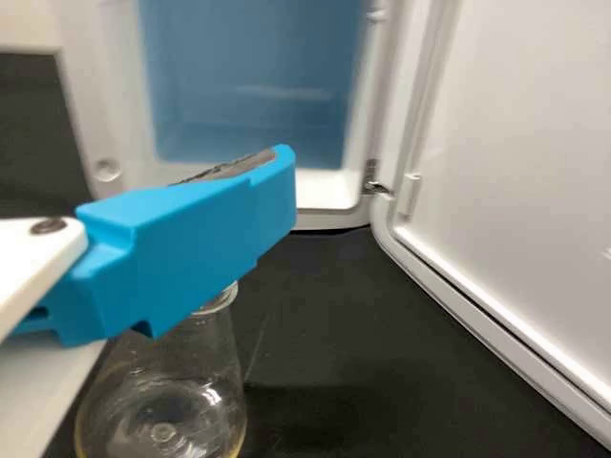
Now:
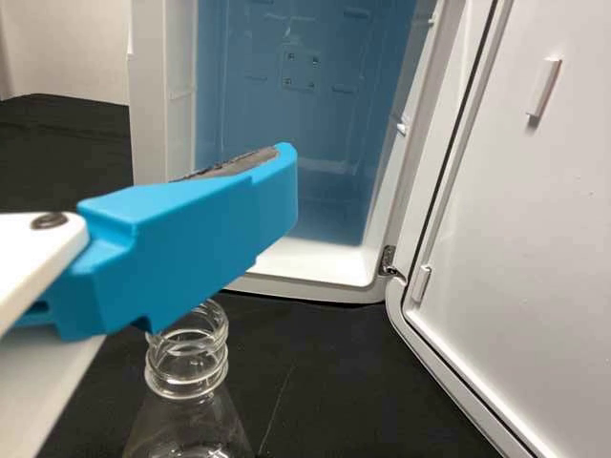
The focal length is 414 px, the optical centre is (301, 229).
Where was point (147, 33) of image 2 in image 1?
out of view
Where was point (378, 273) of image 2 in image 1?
[362, 192]
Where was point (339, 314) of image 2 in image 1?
[323, 241]
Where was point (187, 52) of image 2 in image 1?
out of view
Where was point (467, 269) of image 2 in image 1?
[457, 170]
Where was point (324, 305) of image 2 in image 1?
[306, 234]
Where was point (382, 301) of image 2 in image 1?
[368, 224]
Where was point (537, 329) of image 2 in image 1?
[539, 222]
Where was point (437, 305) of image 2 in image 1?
[428, 217]
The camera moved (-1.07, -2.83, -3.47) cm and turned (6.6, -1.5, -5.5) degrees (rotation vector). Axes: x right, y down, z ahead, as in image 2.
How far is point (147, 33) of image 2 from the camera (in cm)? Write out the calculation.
Same point in image 1: out of view, so can't triangulate
Estimated depth ≈ 33.0 cm
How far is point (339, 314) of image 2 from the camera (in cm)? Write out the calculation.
Same point in image 1: (323, 241)
Lens distortion: small
Corrected for the turn = (323, 241) rotated by (-6.6, 1.5, 5.5) degrees = (331, 292)
Parallax in y = 292 − 314 = -22 px
Pixels from centre = 292 − 229 = 63 px
Depth = (focal length × move down − pixels from centre × move ahead) ÷ parallax = (414 × (-2.83) − 63 × (-3.47)) ÷ (-22) = (-1171.62 − (-218.61)) ÷ (-22) = -953.01 ÷ (-22) = 43.3 cm
